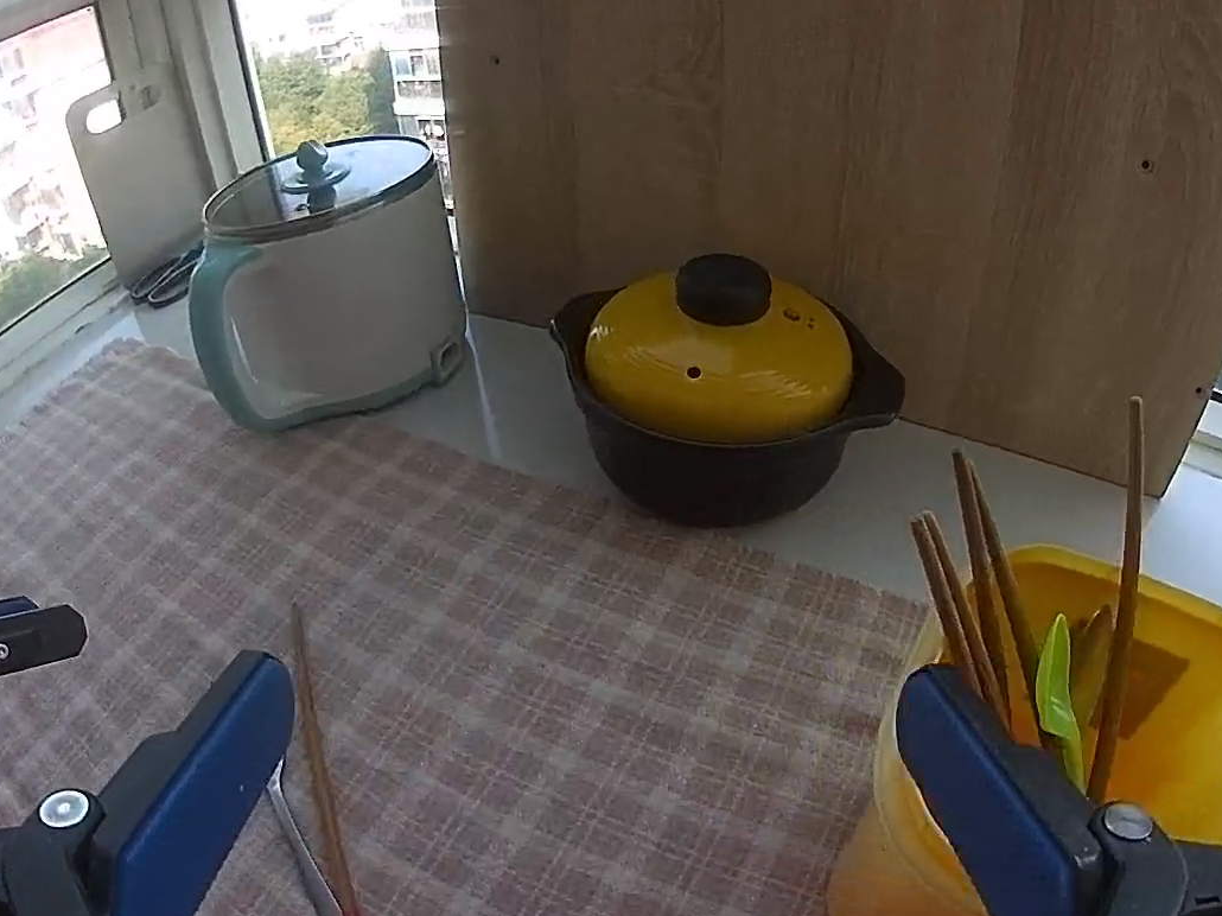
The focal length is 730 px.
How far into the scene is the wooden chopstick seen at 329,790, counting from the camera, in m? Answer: approximately 0.288 meters
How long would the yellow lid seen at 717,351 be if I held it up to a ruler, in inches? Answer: approximately 5.6 inches
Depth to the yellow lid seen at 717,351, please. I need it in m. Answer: approximately 0.352 meters
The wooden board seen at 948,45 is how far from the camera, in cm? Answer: approximately 31.3 centimeters
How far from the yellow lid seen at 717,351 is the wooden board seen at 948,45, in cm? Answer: approximately 21.5 centimeters
